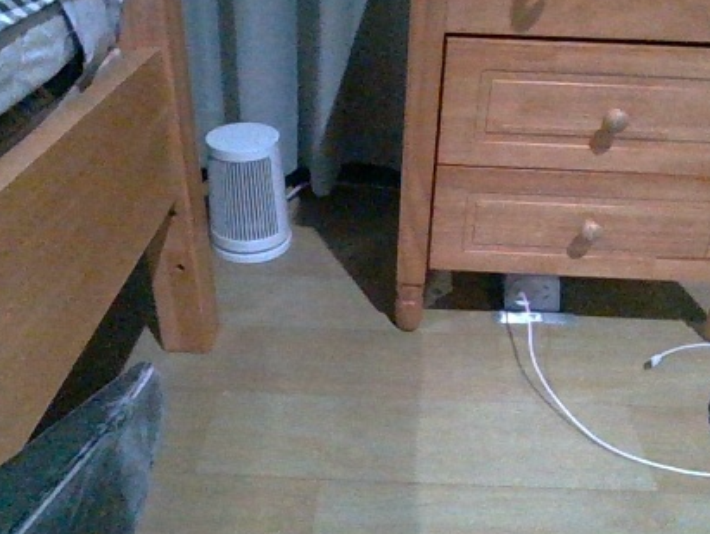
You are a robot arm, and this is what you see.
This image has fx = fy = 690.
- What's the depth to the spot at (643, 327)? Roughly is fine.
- about 92cm
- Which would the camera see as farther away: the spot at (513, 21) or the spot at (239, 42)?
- the spot at (239, 42)
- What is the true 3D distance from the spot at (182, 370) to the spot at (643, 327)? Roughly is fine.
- about 61cm
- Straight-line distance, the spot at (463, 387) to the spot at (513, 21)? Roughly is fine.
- about 43cm
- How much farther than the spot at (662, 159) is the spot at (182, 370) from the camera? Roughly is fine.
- about 14cm
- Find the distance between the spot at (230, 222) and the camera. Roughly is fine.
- about 101cm
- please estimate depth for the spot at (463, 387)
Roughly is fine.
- about 85cm
